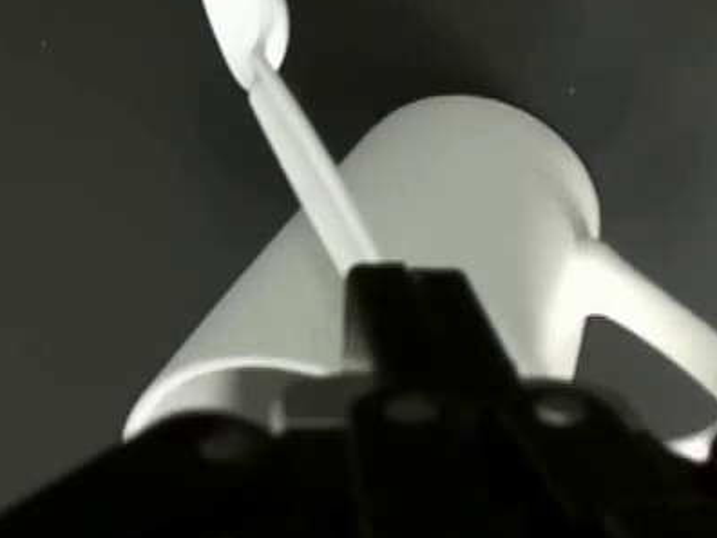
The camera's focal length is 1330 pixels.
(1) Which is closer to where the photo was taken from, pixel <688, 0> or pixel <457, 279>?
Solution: pixel <457, 279>
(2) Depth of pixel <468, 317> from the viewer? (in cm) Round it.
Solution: 15
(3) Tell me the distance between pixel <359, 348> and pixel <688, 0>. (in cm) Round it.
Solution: 19
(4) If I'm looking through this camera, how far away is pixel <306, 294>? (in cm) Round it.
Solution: 26
